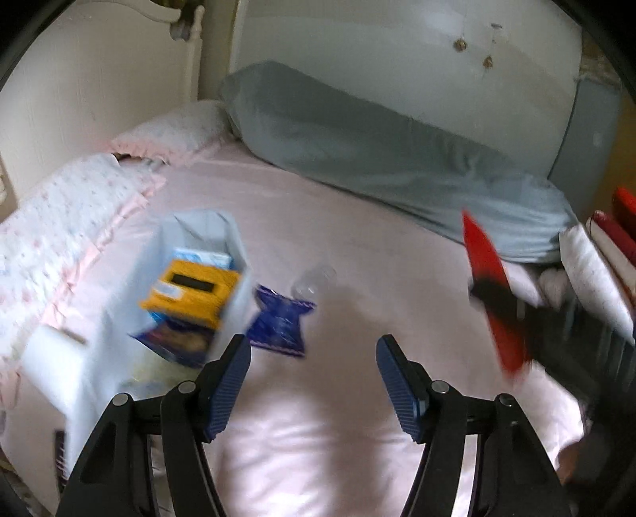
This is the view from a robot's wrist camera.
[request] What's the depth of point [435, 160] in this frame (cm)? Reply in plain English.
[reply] Point [435, 160] sits 52.6 centimetres from the camera.
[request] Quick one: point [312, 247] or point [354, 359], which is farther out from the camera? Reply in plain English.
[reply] Of point [354, 359] and point [312, 247], the one with the larger depth is point [312, 247].
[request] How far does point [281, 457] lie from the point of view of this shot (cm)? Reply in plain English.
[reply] Seen from the camera, point [281, 457] lies at a depth of 19.5 centimetres.
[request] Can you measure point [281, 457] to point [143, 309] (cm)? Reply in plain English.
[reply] Measured in 3D, the distance from point [281, 457] to point [143, 309] is 22.3 centimetres.
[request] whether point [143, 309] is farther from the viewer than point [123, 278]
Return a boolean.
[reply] False
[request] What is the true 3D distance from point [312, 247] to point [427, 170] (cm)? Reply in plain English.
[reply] The vector from point [312, 247] to point [427, 170] has a length of 34.7 centimetres.
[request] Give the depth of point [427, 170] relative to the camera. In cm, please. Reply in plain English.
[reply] From the lens, point [427, 170] is about 49.7 centimetres away.
